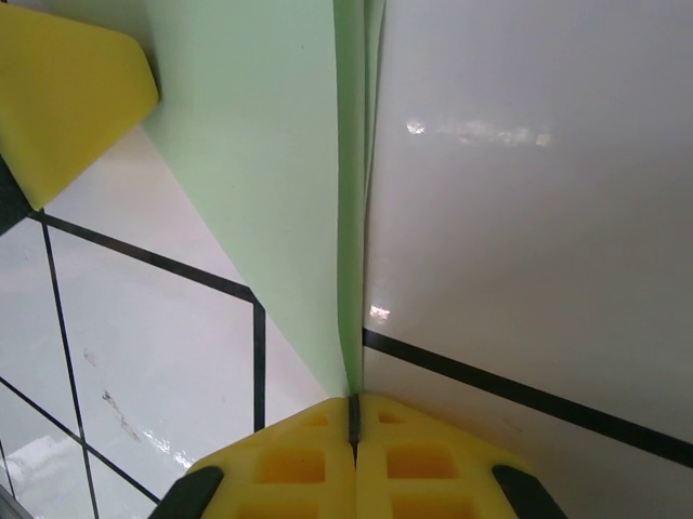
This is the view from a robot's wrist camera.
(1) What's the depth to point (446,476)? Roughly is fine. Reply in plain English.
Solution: Looks like 68 millimeters.
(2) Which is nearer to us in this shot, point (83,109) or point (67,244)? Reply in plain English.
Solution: Point (83,109), it seems.
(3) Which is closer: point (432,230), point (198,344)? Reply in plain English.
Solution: Going with point (432,230).
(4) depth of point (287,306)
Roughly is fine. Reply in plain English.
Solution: Close to 97 millimeters.
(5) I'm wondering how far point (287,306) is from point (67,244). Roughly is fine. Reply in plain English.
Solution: Roughly 94 millimeters in a straight line.
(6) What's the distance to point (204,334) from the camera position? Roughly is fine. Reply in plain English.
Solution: About 116 millimeters.
